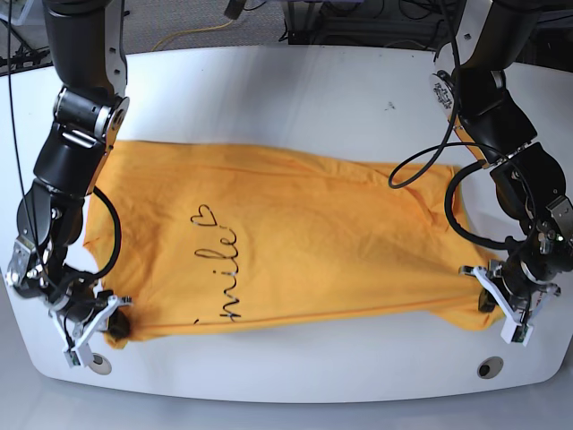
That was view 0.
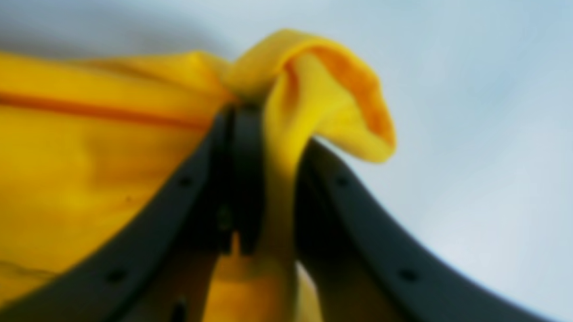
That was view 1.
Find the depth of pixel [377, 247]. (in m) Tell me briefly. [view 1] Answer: The depth of pixel [377, 247] is 0.066 m.
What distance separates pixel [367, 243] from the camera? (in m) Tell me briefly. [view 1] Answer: The distance between the lens and pixel [367, 243] is 0.067 m.
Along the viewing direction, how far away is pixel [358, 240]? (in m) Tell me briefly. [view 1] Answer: Measured from the camera, pixel [358, 240] is 0.067 m away.
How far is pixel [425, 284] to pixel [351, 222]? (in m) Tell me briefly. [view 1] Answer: In the real scene, pixel [425, 284] and pixel [351, 222] are separated by 0.017 m, point to point.
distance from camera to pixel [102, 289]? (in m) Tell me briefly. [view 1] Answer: The estimated depth of pixel [102, 289] from the camera is 0.055 m.
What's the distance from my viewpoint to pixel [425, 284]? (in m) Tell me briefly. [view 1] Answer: The camera sees pixel [425, 284] at a depth of 0.059 m.
